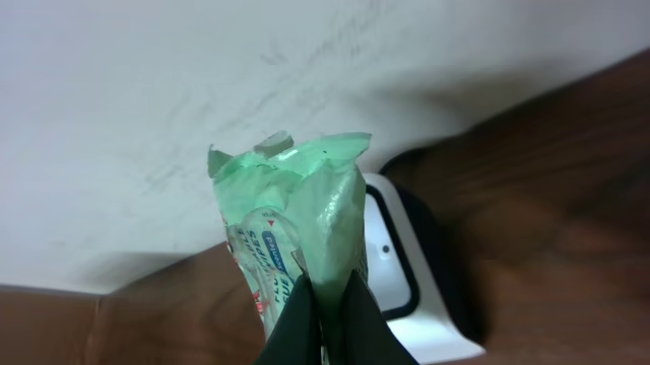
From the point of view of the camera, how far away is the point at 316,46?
0.699ft

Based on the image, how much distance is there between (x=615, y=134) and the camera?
20.7cm

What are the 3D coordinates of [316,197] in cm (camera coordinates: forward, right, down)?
(8.8, -0.1, 0.4)

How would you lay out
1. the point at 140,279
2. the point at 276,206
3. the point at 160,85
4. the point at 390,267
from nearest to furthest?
the point at 276,206, the point at 390,267, the point at 160,85, the point at 140,279

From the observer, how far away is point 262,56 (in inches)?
8.75

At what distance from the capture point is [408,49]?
0.217 meters

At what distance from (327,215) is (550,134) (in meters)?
0.224

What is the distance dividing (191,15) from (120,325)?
2.214ft

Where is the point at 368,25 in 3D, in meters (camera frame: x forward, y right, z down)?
(0.200, 0.028, -0.095)

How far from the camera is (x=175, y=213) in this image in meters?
0.415

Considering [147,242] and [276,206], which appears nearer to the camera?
[276,206]

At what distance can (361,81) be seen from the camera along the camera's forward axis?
0.241 meters

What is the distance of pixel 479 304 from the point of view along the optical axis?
227 millimetres

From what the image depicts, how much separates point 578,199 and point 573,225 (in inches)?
0.70

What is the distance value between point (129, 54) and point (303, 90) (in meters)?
0.119

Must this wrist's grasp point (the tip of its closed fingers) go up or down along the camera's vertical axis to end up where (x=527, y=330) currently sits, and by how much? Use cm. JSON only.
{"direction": "down", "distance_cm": 5.8}

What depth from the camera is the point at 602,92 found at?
22.1 cm

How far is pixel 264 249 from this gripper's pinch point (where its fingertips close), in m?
0.024

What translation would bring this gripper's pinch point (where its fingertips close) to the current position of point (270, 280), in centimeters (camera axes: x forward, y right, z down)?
(1.2, -1.6, -0.3)

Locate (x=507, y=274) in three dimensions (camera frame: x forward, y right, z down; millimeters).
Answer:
(222, 125, 63)

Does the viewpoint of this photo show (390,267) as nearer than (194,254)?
Yes

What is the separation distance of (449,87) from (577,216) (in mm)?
120

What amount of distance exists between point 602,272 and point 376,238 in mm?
131

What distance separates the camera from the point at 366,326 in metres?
0.063

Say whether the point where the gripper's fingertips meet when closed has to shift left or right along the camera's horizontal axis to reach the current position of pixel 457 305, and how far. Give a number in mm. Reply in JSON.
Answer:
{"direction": "right", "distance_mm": 88}

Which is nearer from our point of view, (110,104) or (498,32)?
(498,32)

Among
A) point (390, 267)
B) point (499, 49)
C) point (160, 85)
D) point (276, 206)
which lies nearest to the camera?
point (276, 206)
